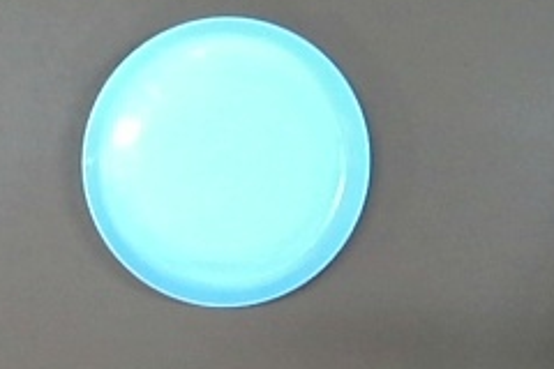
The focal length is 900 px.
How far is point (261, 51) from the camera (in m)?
0.577
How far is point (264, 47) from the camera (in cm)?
57.6
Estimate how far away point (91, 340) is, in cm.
61.3
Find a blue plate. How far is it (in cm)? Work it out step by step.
Pixel: (227, 134)
Opposite edges: (226, 19), (226, 305)
Size in the image = 305 - 19 = 286 px
Actual size ≈ 18.5 cm
Depth = focal length × actual size / size in the image = 900 × 18.5 / 286 = 58.2 cm
